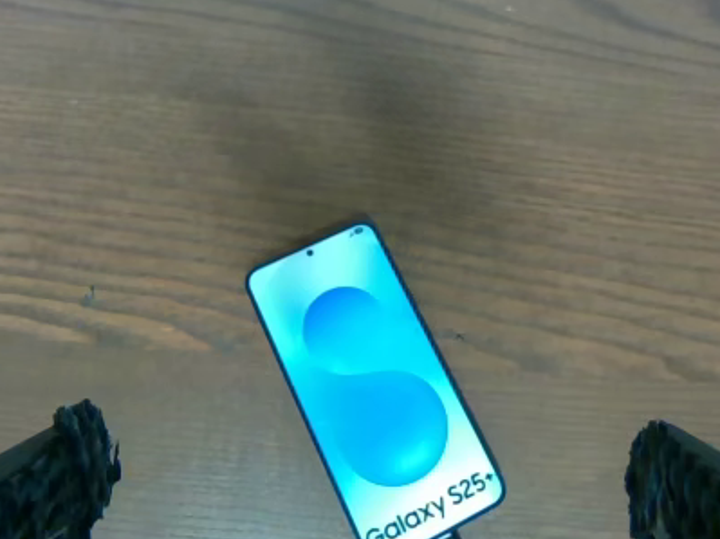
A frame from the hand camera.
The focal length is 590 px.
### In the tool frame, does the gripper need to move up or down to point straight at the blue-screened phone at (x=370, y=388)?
Down.

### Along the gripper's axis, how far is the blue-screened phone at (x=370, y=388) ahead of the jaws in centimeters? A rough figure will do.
Around 16 cm.

